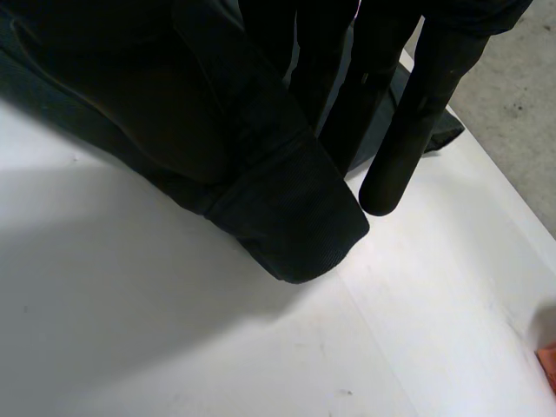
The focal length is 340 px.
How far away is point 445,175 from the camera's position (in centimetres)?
35.7

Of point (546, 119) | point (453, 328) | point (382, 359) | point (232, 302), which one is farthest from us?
point (546, 119)

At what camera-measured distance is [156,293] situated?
0.113m

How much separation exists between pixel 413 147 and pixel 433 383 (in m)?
0.122

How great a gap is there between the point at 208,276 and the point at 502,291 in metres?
0.267

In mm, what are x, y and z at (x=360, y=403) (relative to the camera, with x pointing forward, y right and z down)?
(137, 35, 80)

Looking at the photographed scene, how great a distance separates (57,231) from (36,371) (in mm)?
40

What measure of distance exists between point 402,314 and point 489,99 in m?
0.548

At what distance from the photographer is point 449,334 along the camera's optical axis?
20.0 cm

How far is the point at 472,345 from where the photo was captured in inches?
8.21

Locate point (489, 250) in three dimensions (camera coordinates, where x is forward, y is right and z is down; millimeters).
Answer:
(316, 200, 42)

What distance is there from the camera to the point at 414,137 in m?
0.121

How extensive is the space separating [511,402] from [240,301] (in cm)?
18.6

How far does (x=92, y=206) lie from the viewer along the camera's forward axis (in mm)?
116

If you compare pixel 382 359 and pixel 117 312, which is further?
pixel 382 359

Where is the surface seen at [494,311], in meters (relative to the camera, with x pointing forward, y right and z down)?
(0.253, 0.164, 0.079)

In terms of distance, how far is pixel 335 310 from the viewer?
6.17 inches

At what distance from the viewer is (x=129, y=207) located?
0.404ft

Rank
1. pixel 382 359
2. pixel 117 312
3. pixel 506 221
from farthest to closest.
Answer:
pixel 506 221, pixel 382 359, pixel 117 312

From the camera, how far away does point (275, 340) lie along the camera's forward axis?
12.9 centimetres

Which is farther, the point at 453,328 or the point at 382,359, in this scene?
the point at 453,328

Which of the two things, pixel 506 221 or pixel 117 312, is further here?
pixel 506 221

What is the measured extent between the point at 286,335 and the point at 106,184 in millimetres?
88
